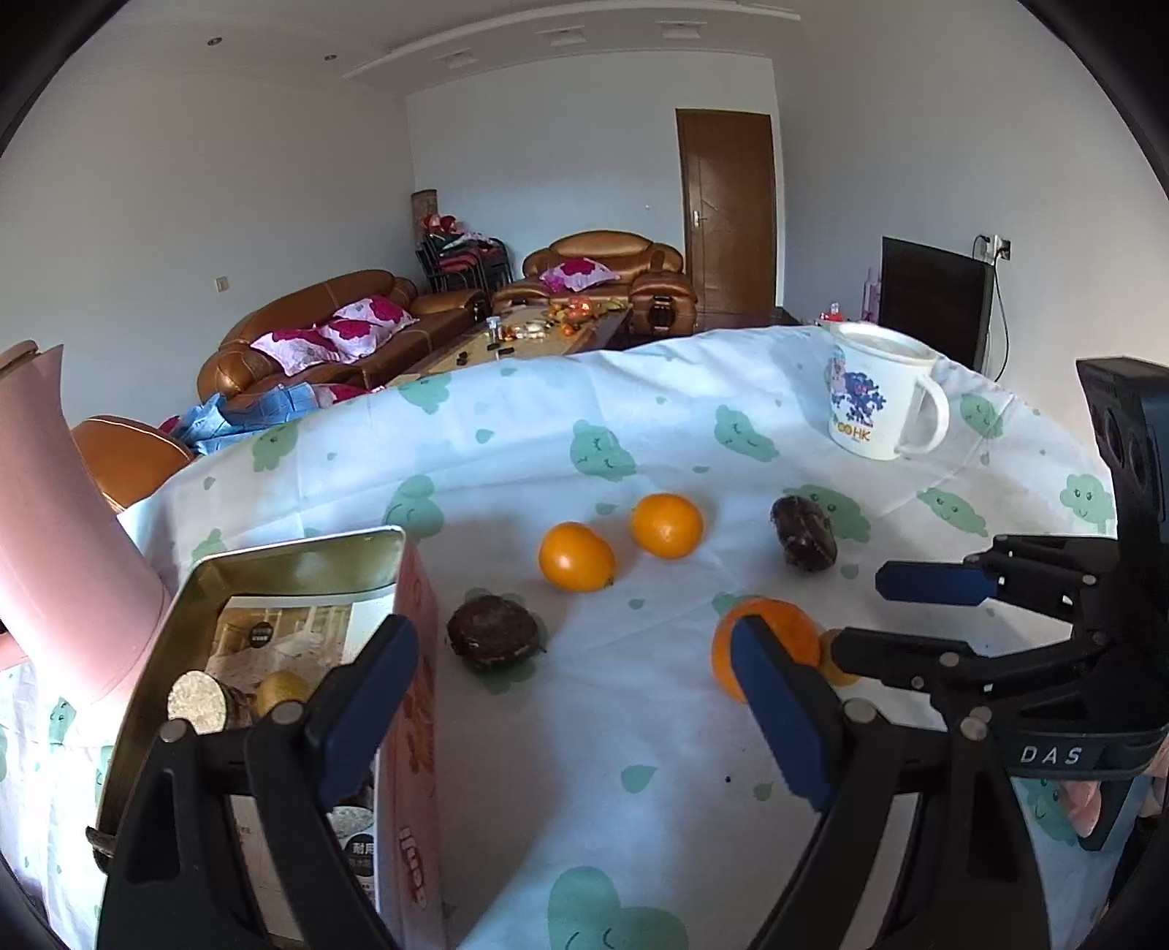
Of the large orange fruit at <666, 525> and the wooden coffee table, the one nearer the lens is the large orange fruit.
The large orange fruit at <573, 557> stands 28 mm high.
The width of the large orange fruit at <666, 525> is 40 mm.
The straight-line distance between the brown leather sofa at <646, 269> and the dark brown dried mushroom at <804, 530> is 3592 mm.
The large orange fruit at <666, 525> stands 28 mm high.
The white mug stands 91 mm high.
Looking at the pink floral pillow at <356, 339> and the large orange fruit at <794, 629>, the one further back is the pink floral pillow.
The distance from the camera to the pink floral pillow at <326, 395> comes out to 1335 mm.
